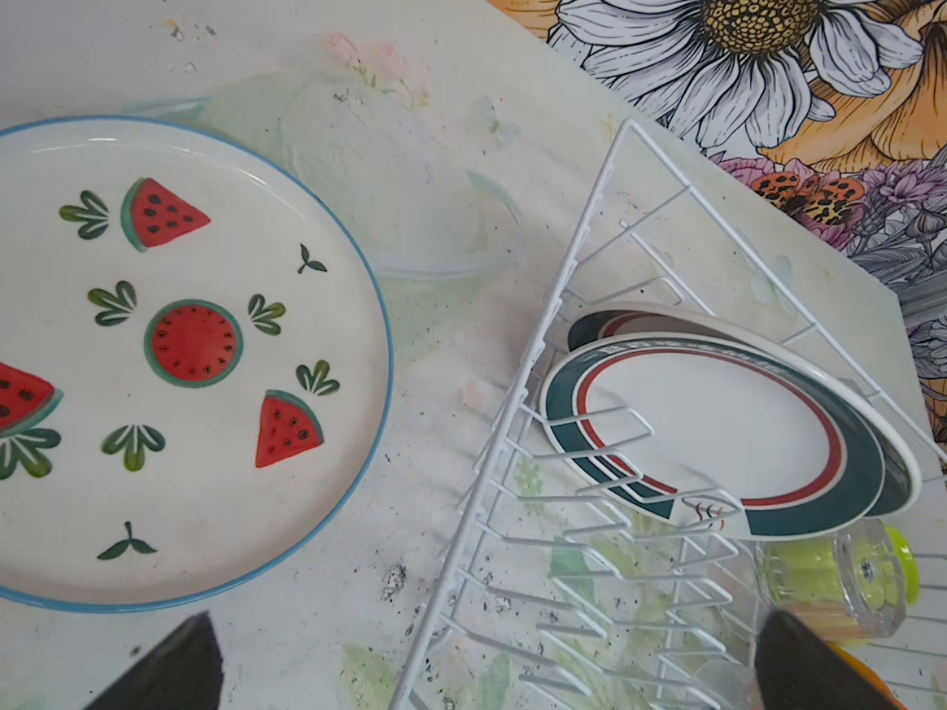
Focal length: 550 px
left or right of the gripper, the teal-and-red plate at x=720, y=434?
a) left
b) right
b

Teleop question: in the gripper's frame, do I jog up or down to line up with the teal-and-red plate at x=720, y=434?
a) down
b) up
a

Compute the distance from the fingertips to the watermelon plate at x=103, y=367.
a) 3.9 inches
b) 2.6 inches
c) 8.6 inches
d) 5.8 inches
c

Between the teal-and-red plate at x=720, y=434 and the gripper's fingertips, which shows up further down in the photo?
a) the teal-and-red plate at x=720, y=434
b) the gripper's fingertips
b

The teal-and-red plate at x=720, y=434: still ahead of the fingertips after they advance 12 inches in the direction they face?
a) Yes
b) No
b

